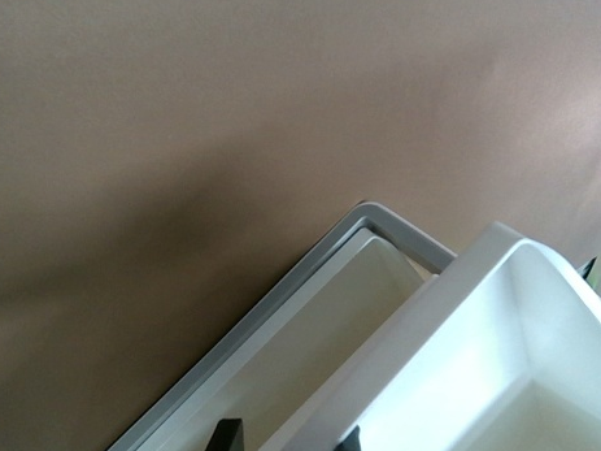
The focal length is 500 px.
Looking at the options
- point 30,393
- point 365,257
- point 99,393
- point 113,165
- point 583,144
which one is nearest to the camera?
point 113,165

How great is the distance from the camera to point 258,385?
0.331m

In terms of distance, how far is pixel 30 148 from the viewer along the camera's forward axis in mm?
203

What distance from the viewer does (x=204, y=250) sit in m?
0.285

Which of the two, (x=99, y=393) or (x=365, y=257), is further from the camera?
(x=365, y=257)

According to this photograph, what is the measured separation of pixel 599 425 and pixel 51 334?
0.265 meters

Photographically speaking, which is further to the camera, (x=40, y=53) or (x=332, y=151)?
(x=332, y=151)

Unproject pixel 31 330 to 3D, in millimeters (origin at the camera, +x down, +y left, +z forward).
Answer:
(51, 130, 245)

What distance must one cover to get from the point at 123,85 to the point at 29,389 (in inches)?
6.57

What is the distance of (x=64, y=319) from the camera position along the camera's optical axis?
0.253m

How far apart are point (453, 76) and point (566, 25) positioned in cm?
12.6

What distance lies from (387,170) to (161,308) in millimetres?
173

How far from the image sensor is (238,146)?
26.2 centimetres

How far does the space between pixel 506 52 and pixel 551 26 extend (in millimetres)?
49

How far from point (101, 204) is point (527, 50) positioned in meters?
0.316

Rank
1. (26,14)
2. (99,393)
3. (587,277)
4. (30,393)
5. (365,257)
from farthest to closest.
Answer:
1. (587,277)
2. (365,257)
3. (99,393)
4. (30,393)
5. (26,14)

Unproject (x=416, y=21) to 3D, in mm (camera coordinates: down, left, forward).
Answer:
(-115, -66, 291)

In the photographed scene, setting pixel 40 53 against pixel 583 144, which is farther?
pixel 583 144

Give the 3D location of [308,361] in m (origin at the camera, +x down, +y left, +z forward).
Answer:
(0.095, -0.006, 0.345)

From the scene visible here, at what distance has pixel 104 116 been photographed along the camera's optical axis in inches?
8.41

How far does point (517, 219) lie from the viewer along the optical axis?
524 millimetres

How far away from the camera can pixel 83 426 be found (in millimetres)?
300

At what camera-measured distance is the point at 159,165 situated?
241 mm
